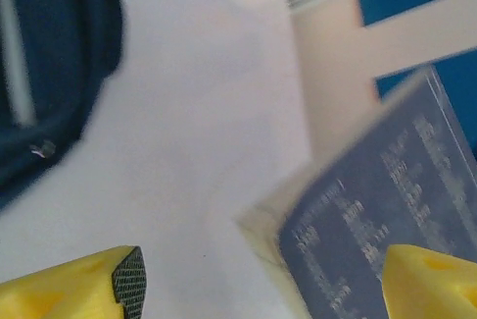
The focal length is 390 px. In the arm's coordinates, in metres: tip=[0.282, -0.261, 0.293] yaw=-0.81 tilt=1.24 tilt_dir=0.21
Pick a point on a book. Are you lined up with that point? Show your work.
Book: pixel (404, 220)
Spot straight below the gripper: left of the image
Error right in the image ≈ 0.096 m
Error up in the image ≈ 0.027 m
Image right, in the arm's axes = (cos(yaw), sin(yaw)) = (cos(-0.81), sin(-0.81)) = (0.689, -0.724)
Image up, in the arm's axes = (-sin(yaw), cos(yaw)) = (0.724, 0.689)
Move = error right × image right + error up × image up = 0.096 × (0.689, -0.724) + 0.027 × (0.724, 0.689) = (0.086, -0.051) m
Goal = tip + move = (0.282, -0.261) + (0.086, -0.051) = (0.368, -0.312) m
Distance to move = √(0.086² + (-0.051)²) = 0.100 m
Lined up (within 0.02 m)? 0.100 ≥ 0.02, so no
